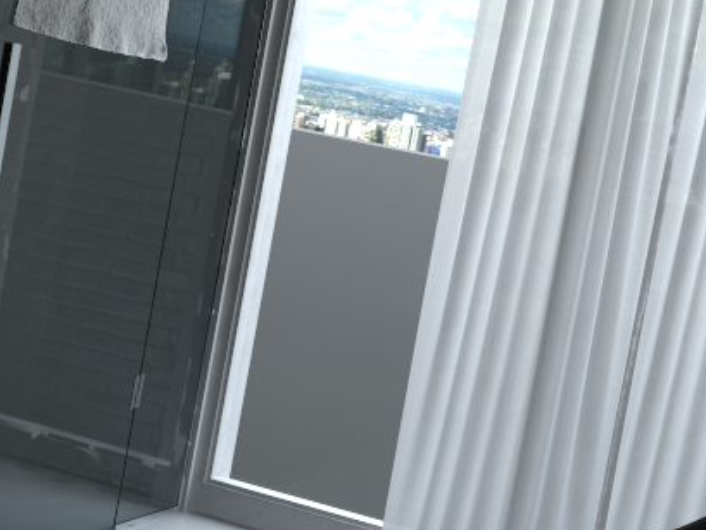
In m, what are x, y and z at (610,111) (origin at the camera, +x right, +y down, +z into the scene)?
(0.69, -0.41, 4.05)

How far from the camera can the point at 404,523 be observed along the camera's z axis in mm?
4265

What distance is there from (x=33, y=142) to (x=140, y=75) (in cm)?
43

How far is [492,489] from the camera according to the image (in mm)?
4165

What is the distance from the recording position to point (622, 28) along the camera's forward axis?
4.02m

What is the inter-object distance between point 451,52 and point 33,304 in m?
1.36

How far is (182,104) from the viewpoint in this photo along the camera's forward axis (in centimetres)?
419

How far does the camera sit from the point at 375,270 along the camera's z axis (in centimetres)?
444

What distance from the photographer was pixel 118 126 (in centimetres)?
394

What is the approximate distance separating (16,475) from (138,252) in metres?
0.66

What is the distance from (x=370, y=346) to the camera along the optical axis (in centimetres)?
445

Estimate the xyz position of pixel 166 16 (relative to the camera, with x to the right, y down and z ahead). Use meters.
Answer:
(-0.48, -0.64, 4.02)

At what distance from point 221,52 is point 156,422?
1.06 metres

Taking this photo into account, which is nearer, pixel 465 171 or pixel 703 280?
pixel 703 280

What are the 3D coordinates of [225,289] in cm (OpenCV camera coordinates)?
(-37, 7, 457)

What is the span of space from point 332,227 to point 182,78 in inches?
25.4

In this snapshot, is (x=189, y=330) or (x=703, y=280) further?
(x=189, y=330)

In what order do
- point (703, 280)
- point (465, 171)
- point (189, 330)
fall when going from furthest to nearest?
point (189, 330) > point (465, 171) > point (703, 280)

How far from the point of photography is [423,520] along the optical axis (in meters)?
4.24

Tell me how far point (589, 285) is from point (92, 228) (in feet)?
4.23

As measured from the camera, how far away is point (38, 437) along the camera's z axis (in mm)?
3925

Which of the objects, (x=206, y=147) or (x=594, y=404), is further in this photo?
(x=206, y=147)

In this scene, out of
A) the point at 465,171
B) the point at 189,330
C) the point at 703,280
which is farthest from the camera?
the point at 189,330
